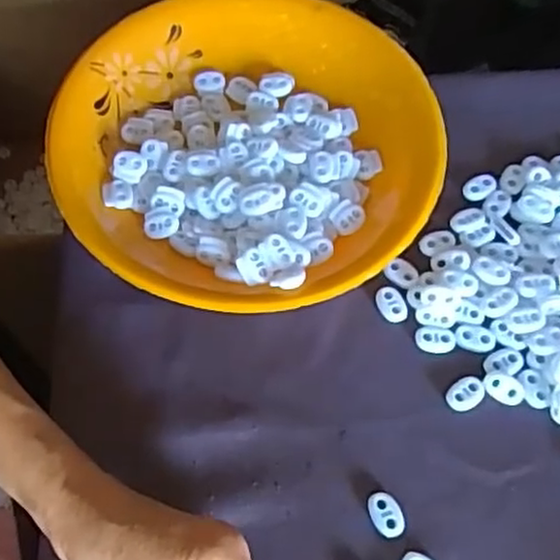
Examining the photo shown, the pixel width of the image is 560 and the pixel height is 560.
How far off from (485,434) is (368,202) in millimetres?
154

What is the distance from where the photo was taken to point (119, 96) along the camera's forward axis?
0.47 metres

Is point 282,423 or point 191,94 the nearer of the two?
point 282,423

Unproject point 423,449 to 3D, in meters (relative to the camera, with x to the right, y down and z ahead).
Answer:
(0.077, 0.093, 0.395)

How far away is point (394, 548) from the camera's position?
0.37 metres

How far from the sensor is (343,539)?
0.37 meters

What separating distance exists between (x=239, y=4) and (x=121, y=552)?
376mm

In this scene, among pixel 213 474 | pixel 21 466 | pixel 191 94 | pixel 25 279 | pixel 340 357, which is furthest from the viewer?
pixel 25 279

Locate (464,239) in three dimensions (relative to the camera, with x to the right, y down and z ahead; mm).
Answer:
(114, -26, 452)

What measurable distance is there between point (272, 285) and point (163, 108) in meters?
0.17

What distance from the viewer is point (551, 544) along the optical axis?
38.0 centimetres

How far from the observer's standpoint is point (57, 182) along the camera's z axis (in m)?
0.41

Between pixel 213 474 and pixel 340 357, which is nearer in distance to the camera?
pixel 213 474

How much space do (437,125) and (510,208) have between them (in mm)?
77

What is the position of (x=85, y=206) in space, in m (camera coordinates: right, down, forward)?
(-0.121, -0.045, 0.413)

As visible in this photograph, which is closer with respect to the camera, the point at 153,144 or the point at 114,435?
the point at 114,435

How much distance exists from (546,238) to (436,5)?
0.42 m

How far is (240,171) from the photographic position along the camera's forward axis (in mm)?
435

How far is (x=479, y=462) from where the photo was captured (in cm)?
39.5

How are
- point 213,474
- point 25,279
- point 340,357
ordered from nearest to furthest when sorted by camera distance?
point 213,474
point 340,357
point 25,279

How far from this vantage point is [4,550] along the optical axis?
355mm

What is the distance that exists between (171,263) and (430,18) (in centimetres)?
50.9

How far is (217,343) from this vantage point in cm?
41.3
